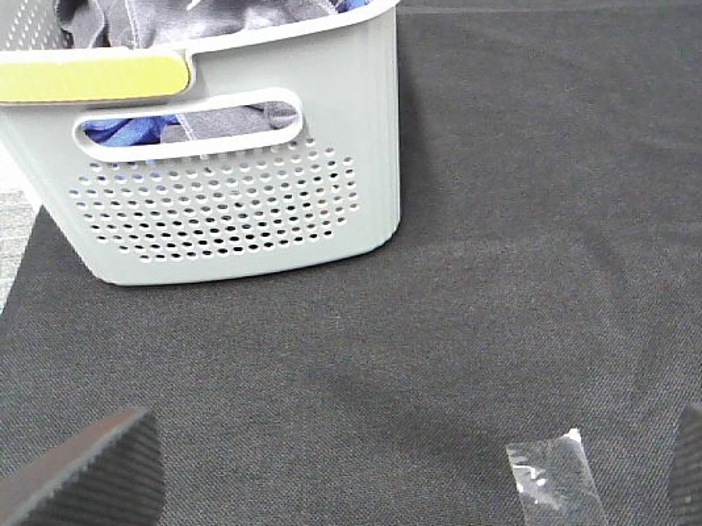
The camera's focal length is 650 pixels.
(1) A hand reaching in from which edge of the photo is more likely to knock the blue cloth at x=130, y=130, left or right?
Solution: left
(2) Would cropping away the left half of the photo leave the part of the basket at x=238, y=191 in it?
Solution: no
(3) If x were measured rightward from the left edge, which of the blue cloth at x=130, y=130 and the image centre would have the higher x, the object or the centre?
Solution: the centre
